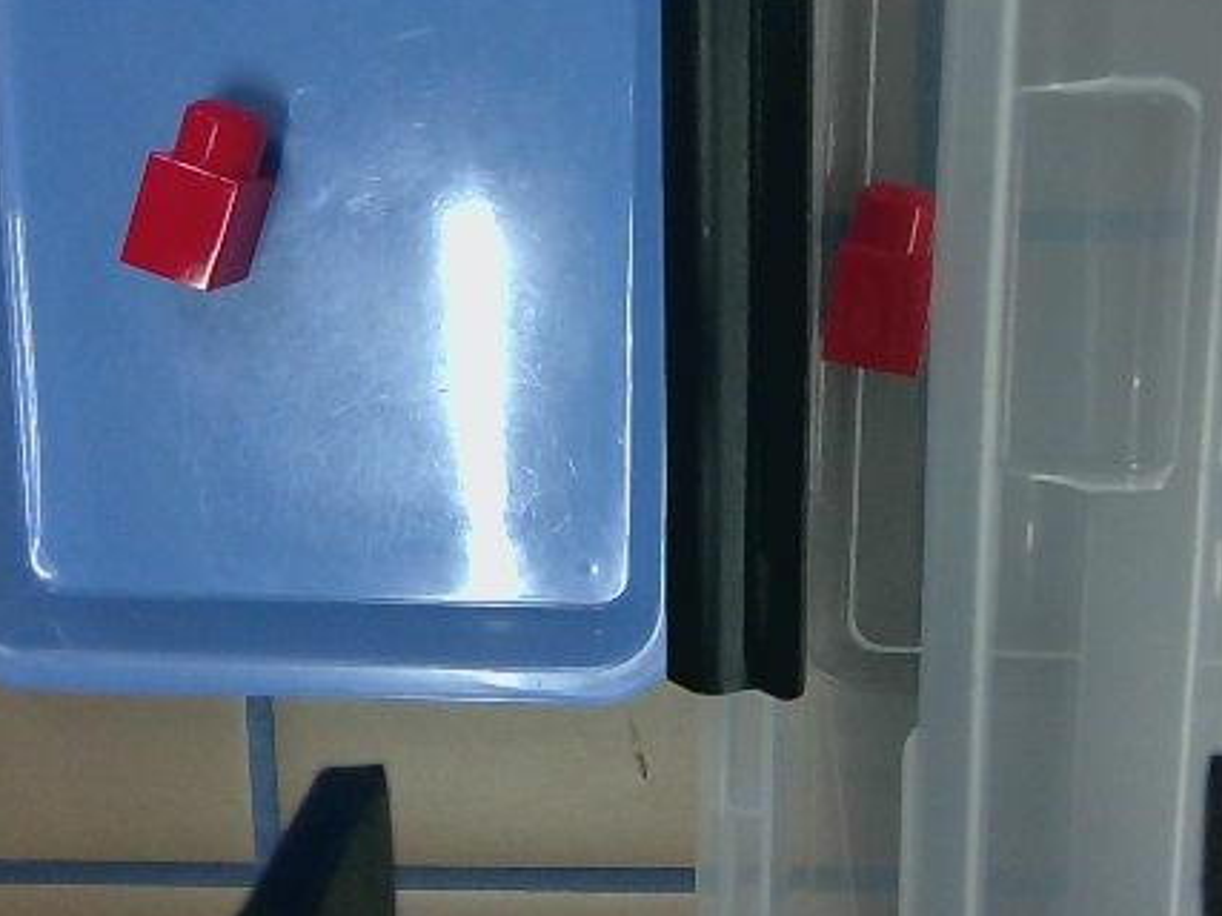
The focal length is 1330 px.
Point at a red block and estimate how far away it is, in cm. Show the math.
Location: (204, 198)
Edges: (180, 281), (230, 105)
Size in pixels = √((230 - 180)² + (281 - 105)²) = 183 px
Actual size ≈ 5.8 cm
Depth = focal length · actual size / size in pixels = 1330 · 5.8 / 183 = 42.2 cm
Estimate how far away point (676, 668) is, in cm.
28.0
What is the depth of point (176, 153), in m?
0.420
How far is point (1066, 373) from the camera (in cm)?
44.3
